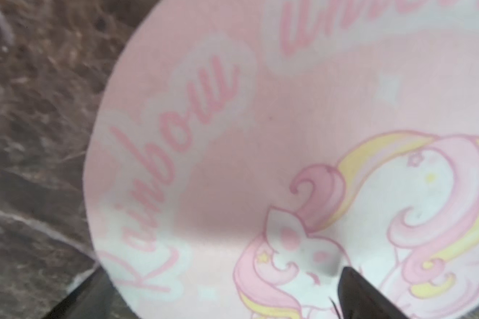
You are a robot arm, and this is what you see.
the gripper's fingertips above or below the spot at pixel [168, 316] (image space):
Above.
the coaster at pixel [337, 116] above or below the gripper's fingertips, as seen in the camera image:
Above.
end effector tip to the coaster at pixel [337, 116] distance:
2.7 in.
